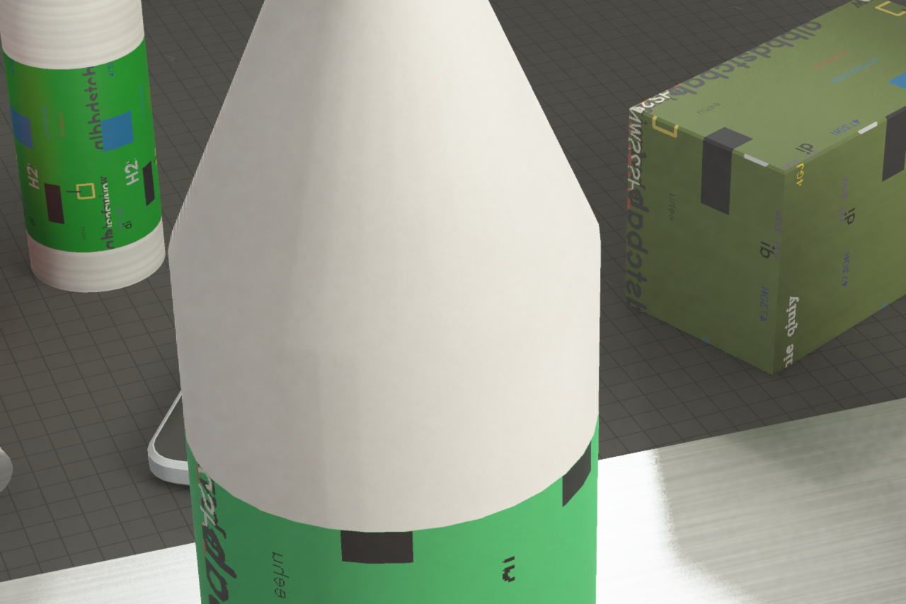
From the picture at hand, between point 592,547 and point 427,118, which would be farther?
point 592,547

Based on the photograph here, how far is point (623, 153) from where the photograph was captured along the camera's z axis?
84.3 cm

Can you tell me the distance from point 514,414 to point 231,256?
0.054 meters

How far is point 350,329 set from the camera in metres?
0.386

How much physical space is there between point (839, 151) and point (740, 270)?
0.152ft

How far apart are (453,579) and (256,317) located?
0.196 feet

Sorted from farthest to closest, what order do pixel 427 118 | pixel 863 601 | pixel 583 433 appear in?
pixel 863 601, pixel 583 433, pixel 427 118

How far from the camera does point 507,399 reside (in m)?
0.398

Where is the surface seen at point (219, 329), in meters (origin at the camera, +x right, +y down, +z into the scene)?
(-0.039, 0.005, 0.397)

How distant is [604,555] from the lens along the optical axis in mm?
642

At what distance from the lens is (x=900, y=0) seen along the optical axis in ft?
3.114

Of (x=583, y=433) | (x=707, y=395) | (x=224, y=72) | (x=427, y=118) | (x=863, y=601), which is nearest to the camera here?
(x=427, y=118)

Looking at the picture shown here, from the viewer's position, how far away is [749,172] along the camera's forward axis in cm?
69.2

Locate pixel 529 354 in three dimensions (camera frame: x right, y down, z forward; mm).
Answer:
(13, 9, 397)

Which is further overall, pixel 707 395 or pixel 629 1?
pixel 629 1

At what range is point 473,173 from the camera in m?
0.386

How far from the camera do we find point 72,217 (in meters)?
0.754

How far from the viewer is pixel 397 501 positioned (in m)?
0.401

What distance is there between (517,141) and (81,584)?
28.6cm

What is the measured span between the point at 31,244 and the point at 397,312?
40.8 centimetres

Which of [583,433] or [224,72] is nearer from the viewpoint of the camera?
[583,433]

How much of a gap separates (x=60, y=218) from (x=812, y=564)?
26.9 cm

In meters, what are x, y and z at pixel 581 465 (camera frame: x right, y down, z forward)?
(0.023, 0.029, 0.423)
